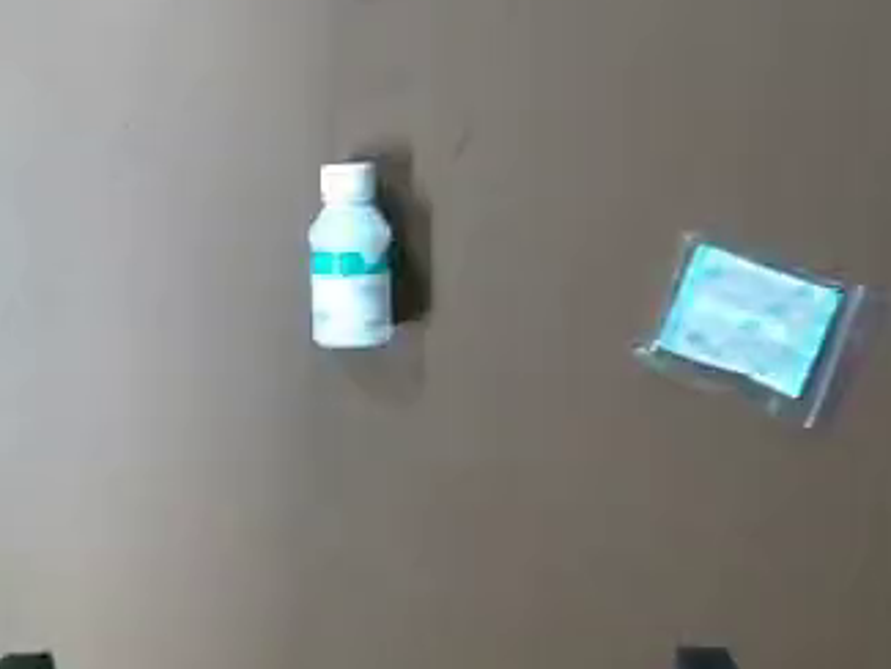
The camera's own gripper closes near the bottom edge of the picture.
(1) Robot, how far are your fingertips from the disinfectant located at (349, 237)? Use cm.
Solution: roughly 43.3 centimeters
